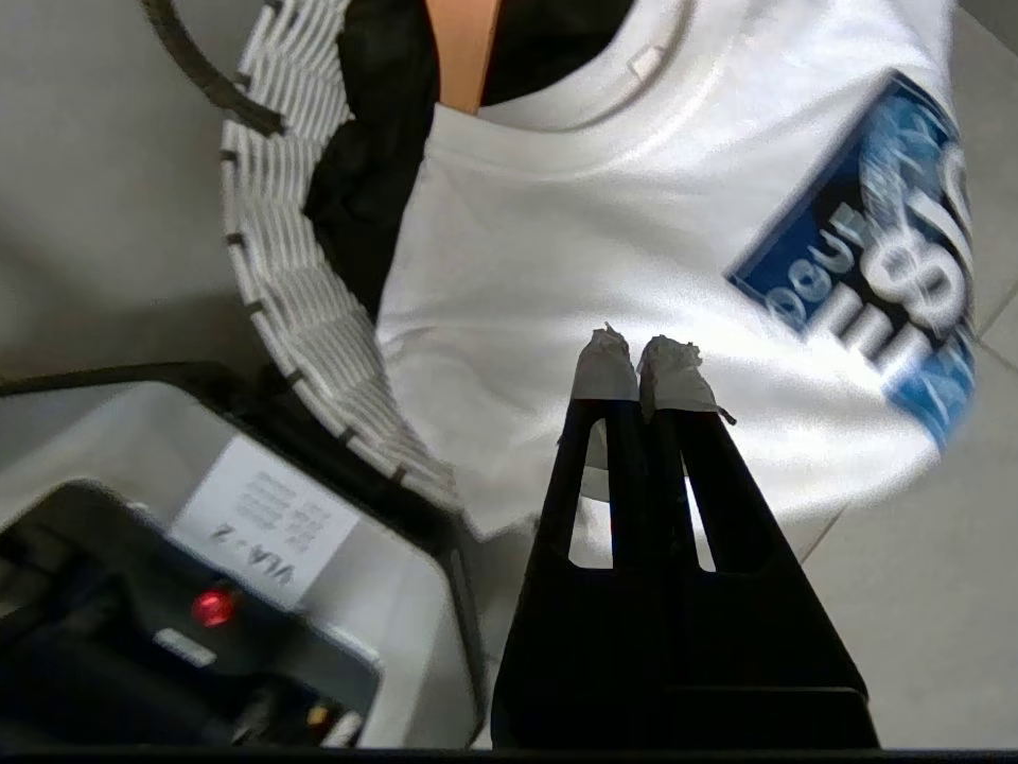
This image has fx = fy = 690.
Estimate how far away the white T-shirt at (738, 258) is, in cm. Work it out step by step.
Physical size ≈ 28.1 cm
Edge pixels: (388, 278), (967, 245)
Apparent size = √((967 − 388)² + (278 − 245)²) = 580 px
Depth = focal length × physical size / apparent size = 690 × 28.1 / 580 = 33.4 cm
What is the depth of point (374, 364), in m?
0.427
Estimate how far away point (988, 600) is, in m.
0.772
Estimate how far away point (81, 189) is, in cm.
65.3
